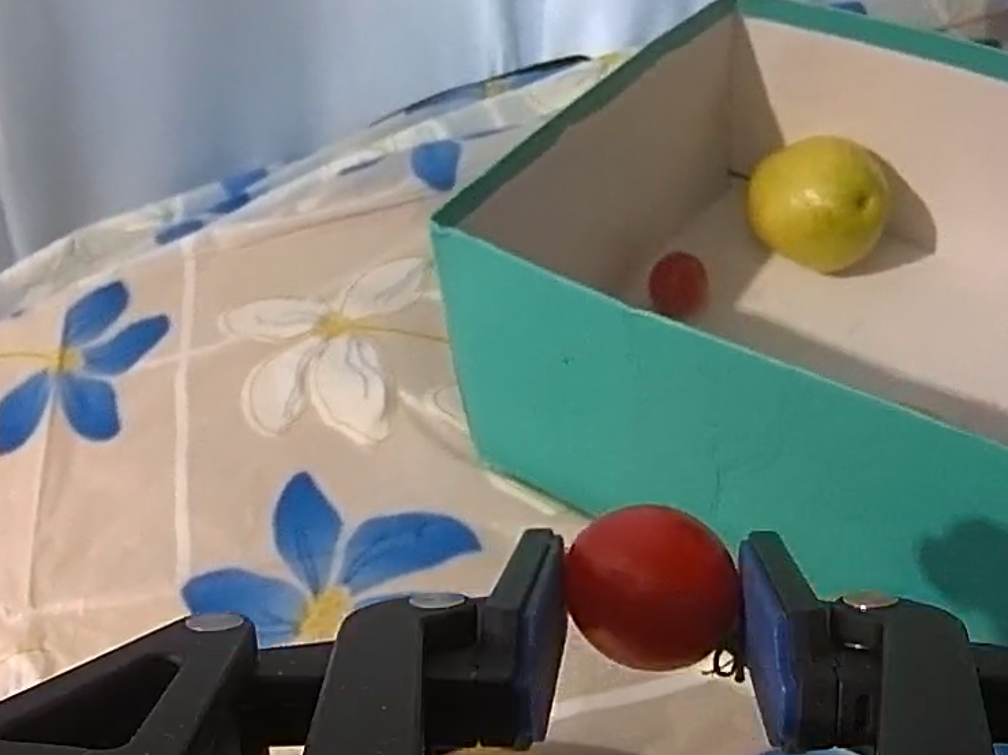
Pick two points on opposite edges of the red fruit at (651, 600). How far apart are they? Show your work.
Real size ≈ 2.4 cm
Edges: (651, 504), (651, 671)
Size in pixels = 671 − 504 = 167 px
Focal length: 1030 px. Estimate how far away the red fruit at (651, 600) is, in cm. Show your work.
Depth = focal length × real size / size in pixels = 1030 × 2.4 / 167 = 14.8 cm
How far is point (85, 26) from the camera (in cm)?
47.3
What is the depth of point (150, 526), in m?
0.36
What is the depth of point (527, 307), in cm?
31.0
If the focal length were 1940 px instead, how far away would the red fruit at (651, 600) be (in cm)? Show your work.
Depth = focal length × real size / size in pixels = 1940 × 2.4 / 167 = 27.9 cm
